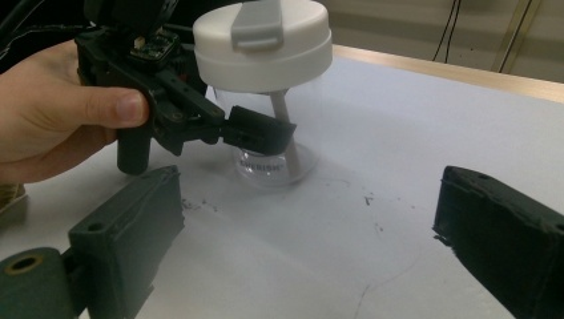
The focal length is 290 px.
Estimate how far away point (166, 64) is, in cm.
17.5
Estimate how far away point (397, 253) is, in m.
0.168
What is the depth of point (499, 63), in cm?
118.0
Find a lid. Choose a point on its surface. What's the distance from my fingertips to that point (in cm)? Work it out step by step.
Where the fingertips would meet: at (304, 181), depth: about 11.2 cm
Lid: at (264, 39), depth: about 13.6 cm
Forward = object depth - fingertip depth = 13.6 - 11.2 = 2.4 cm
Right of the fingertips: about -1.7 cm
Down from the fingertips: about -6.5 cm
Distance = sqrt(forward^2 + right^2 + down^2) = sqrt(2.4^2 + (-1.7)^2 + (-6.5)^2) = 7.1 cm
